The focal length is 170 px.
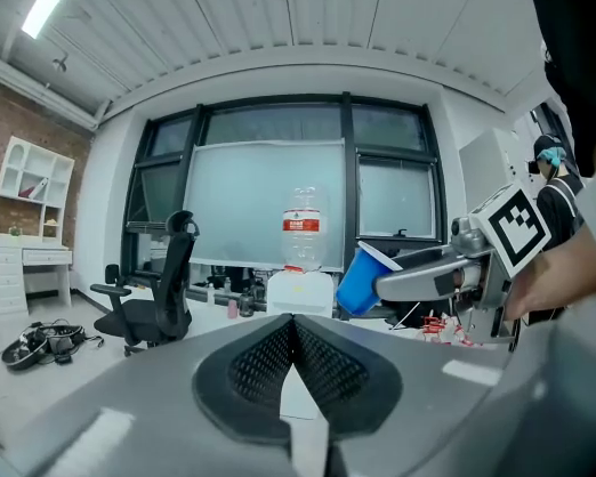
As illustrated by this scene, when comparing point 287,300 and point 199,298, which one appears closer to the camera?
point 287,300

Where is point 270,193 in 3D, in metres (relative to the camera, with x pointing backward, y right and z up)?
(-1.517, -0.252, 0.410)

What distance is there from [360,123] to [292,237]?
4.946 ft

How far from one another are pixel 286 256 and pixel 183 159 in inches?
63.02

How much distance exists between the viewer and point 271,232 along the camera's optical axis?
59.23 inches

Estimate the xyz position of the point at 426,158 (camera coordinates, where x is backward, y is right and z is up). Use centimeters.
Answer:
(-134.6, 122.8, 75.6)

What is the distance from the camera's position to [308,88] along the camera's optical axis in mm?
1423

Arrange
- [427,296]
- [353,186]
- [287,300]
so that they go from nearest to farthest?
[427,296], [287,300], [353,186]

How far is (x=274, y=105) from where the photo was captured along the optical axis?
158.3 cm

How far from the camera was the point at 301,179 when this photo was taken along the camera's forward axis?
4.926ft

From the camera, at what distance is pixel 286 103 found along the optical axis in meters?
1.563

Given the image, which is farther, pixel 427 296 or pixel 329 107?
pixel 329 107

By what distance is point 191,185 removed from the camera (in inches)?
62.28

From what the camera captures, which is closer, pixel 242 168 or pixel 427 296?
pixel 427 296

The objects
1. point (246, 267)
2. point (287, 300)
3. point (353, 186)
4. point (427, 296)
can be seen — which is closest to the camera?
point (427, 296)

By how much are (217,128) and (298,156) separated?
103.8cm

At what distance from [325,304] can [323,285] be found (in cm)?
8.2

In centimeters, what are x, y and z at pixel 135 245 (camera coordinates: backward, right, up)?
(-167.8, -205.2, -10.5)

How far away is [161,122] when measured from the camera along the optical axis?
167.1 centimetres

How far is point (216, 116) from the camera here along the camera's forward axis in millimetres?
1642

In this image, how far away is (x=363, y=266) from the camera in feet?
0.620

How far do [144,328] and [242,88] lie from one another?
2202mm

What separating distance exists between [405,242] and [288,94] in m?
1.874
